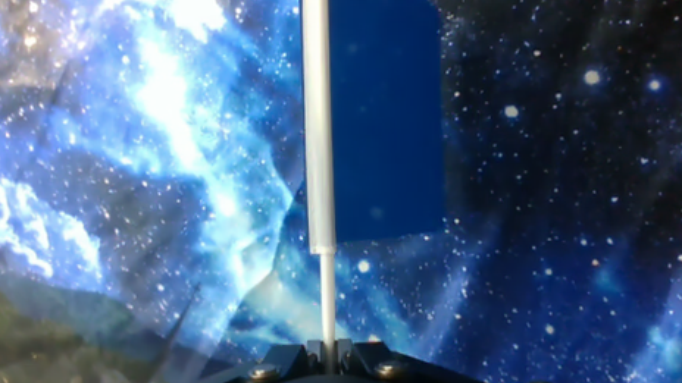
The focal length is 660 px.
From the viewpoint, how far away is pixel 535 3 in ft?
1.420

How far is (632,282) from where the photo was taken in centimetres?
42.9

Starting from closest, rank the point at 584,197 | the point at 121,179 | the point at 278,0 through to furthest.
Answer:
the point at 584,197, the point at 278,0, the point at 121,179

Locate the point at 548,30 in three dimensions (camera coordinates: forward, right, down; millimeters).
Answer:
(432, 136, -106)

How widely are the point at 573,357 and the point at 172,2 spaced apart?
1.223ft

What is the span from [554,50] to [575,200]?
0.323ft

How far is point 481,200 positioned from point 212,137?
197mm

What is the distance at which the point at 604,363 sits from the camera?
0.434m

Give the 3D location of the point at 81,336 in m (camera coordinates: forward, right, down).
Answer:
(0.509, -0.197, 0.110)

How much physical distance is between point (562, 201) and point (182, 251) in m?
0.269

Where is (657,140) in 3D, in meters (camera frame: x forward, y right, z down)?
(0.422, 0.200, -0.033)

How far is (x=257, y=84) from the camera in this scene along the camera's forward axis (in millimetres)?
473

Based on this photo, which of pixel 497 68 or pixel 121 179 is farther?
pixel 121 179

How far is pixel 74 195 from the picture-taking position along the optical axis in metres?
0.506

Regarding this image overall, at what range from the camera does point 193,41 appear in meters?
0.482

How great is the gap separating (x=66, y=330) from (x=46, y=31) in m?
0.229

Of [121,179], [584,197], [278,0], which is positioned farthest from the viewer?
[121,179]

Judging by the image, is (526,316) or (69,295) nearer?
(526,316)

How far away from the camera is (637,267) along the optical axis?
0.428m

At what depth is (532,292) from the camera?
1.449 ft

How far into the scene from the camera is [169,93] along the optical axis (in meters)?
0.487

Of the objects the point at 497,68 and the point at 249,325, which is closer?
the point at 497,68

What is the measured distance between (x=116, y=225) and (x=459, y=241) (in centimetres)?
25.3
